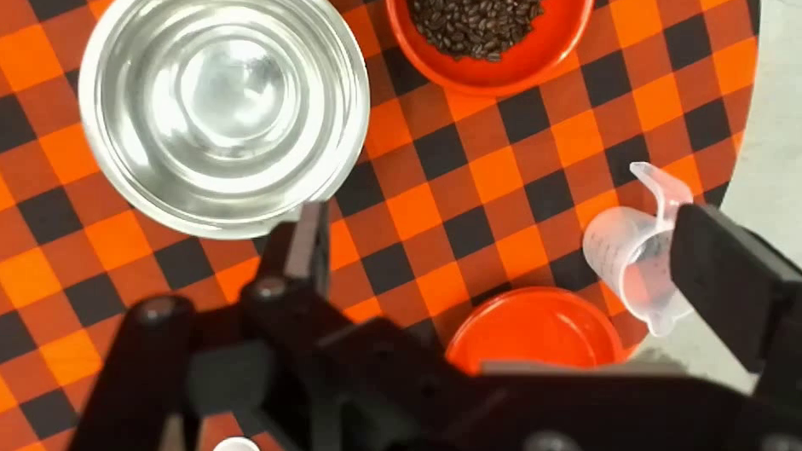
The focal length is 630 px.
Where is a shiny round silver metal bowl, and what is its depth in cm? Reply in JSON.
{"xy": [222, 87], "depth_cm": 48.8}
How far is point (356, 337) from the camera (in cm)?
9.5
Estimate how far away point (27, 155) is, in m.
0.497
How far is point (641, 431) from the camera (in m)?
0.085
